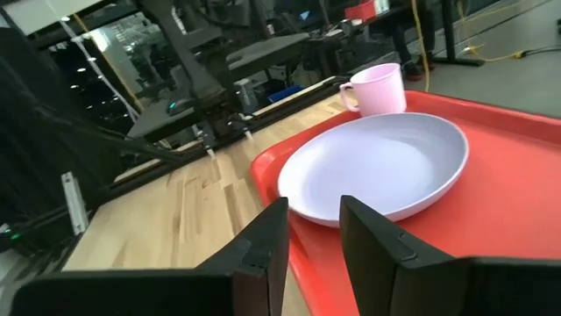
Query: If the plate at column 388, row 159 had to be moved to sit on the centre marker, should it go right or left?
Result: left
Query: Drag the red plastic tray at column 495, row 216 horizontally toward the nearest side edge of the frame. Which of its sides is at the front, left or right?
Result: right
